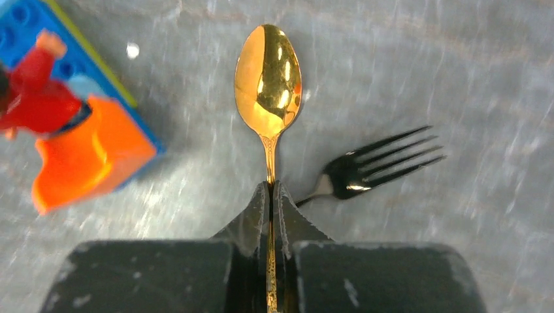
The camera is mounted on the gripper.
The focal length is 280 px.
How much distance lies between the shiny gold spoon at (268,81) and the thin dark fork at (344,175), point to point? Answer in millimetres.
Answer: 65 millimetres
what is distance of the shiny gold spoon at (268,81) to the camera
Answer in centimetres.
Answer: 13.8 centimetres
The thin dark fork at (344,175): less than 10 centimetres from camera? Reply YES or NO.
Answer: NO
